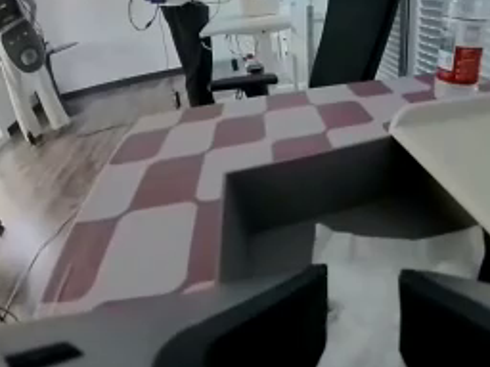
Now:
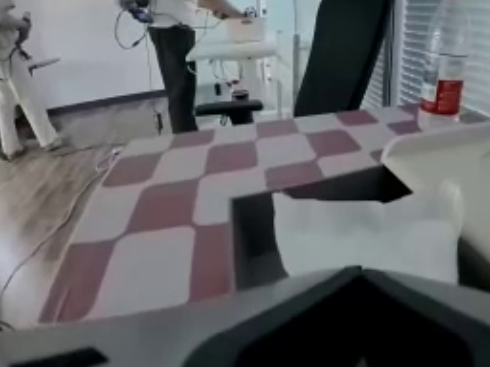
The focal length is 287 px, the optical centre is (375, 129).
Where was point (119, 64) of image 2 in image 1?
[136, 44]
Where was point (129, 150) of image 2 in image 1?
[138, 126]
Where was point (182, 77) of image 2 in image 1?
[198, 53]
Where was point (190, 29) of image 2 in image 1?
[203, 5]
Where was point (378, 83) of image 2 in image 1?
[393, 53]
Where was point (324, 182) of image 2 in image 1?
[332, 153]
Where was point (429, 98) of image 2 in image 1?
[446, 66]
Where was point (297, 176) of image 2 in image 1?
[305, 149]
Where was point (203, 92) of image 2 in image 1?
[220, 68]
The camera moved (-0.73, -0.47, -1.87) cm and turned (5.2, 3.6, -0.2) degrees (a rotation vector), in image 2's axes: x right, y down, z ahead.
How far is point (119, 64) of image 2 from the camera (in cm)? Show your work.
Match in image 1: (136, 44)
Lens distortion: too large to triangulate
Depth by eye ≈ 264.6 cm
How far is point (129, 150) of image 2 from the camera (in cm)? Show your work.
Match in image 1: (138, 126)
Lens distortion: too large to triangulate
Depth by eye ≈ 34.8 cm
